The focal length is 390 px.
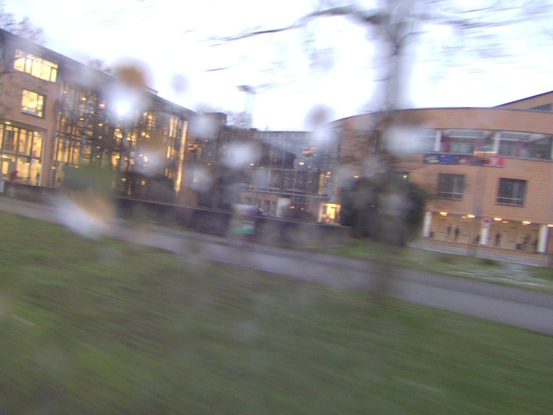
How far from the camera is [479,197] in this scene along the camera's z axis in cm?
3836

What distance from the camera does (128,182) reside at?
25946 mm

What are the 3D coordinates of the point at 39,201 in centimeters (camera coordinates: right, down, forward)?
(-1261, -34, 2007)

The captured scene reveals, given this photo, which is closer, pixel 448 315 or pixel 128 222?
pixel 448 315

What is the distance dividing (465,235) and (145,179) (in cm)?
3226

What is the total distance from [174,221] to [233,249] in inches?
214

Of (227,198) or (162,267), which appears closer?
(162,267)

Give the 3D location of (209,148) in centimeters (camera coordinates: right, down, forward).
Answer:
(-373, -310, 2148)

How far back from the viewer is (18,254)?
266 inches

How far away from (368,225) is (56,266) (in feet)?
52.2

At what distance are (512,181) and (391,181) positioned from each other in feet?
127

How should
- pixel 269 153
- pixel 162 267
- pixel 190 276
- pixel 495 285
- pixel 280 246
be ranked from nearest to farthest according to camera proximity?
pixel 190 276
pixel 162 267
pixel 495 285
pixel 280 246
pixel 269 153

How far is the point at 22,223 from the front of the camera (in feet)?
33.9

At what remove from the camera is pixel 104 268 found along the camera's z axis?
257 inches

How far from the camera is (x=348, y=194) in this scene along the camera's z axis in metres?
20.0

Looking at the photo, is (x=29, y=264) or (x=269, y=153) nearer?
(x=29, y=264)

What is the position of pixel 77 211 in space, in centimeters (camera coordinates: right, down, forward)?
(-926, 19, 1760)

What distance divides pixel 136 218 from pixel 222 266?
10.4 meters

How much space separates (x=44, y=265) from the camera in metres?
6.13

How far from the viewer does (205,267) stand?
24.4 ft

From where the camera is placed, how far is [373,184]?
65.6 feet

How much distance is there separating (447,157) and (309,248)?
31289 millimetres

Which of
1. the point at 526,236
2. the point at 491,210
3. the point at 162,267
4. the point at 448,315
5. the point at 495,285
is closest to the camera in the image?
the point at 448,315
